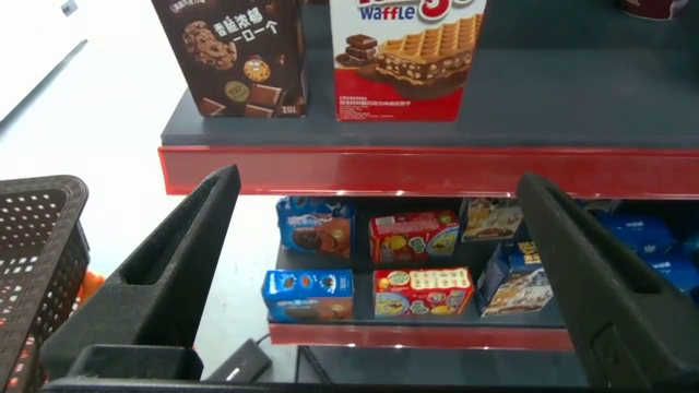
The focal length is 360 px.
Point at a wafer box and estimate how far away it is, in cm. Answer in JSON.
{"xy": [404, 39], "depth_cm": 22.3}
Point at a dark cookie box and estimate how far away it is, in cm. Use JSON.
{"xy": [236, 38], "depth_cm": 23.2}
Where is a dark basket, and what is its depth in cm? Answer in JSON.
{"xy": [33, 298], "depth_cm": 26.9}
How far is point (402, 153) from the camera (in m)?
0.265
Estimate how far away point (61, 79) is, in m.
1.666
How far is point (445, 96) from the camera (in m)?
0.259
